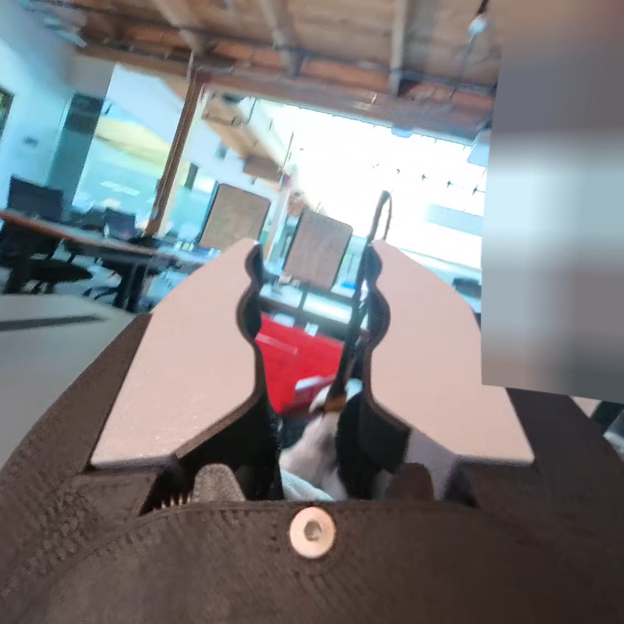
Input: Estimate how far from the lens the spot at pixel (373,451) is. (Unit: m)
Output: ~0.081 m
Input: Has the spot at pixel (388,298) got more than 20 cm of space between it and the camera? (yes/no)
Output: no
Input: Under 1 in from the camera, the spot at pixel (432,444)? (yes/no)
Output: no
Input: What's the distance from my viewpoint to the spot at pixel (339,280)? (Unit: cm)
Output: ~344.8 cm
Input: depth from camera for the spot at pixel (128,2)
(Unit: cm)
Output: ~422.6 cm
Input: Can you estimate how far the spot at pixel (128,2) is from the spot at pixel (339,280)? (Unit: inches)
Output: ~170.4 in
